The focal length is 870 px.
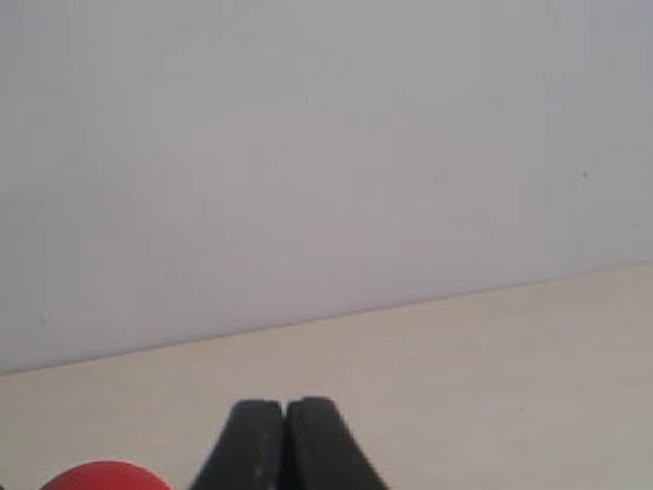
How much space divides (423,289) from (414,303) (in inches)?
0.58

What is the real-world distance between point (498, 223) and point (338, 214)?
12.2cm

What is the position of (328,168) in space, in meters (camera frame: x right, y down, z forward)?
(0.001, -0.058, 0.662)

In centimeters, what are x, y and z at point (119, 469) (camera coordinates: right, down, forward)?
(-10.4, 11.3, 43.7)

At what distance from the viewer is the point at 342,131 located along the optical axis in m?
0.649

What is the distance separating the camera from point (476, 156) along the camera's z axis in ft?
2.153

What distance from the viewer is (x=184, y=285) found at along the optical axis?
707mm

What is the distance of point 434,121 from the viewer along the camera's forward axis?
2.115ft

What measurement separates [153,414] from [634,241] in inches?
15.09

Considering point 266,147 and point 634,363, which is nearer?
point 634,363

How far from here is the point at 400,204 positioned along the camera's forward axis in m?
0.674

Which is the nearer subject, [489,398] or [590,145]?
[489,398]

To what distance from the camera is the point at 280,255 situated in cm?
69.4

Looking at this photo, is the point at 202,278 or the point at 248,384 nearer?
the point at 248,384

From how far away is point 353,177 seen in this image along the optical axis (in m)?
0.665

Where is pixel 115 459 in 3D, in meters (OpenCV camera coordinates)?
(-0.139, 0.141, 0.574)

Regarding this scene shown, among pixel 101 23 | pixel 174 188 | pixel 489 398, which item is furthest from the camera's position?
pixel 174 188

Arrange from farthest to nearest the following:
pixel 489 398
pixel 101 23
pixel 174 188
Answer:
pixel 174 188 → pixel 101 23 → pixel 489 398

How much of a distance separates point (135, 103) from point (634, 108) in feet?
1.188

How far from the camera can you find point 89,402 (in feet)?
2.159

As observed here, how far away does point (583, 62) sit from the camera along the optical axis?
62.6 centimetres

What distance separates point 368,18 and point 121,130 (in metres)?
0.203

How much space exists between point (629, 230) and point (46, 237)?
453mm
